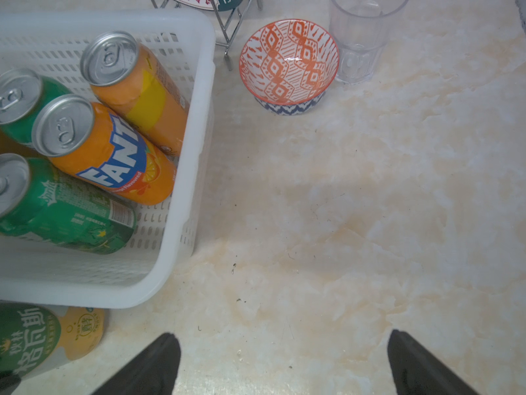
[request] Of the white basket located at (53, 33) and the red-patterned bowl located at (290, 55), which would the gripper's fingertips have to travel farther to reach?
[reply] white basket
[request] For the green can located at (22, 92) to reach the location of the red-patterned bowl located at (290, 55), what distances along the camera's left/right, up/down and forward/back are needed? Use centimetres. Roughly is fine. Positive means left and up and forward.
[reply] (-23, +10, +11)
